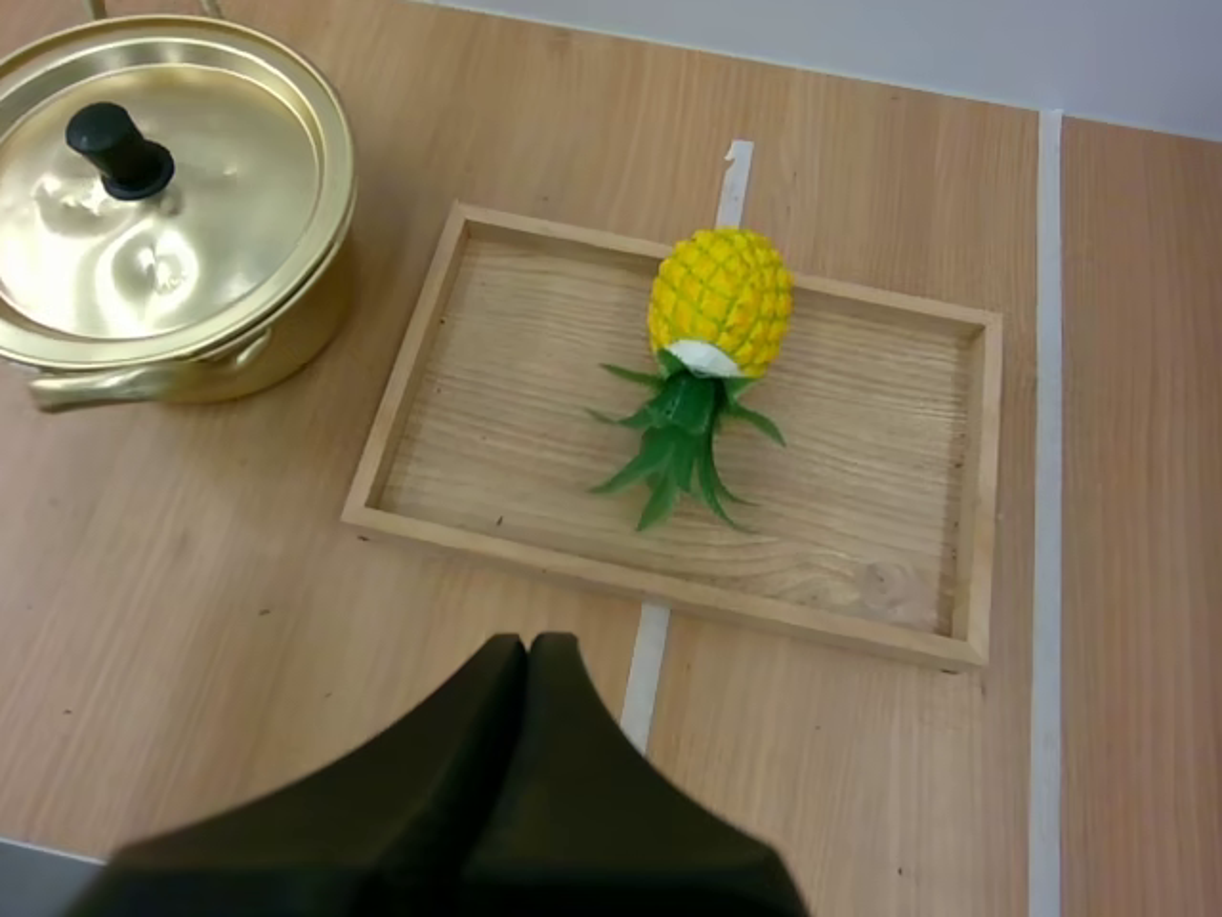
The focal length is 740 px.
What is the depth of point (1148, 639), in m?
0.314
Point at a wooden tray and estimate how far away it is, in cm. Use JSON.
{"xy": [867, 549], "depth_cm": 31.5}
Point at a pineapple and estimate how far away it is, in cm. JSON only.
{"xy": [722, 287], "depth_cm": 28.8}
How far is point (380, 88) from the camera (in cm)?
40.2
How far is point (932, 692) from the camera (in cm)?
30.5
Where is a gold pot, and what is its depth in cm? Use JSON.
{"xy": [180, 163], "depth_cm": 29.0}
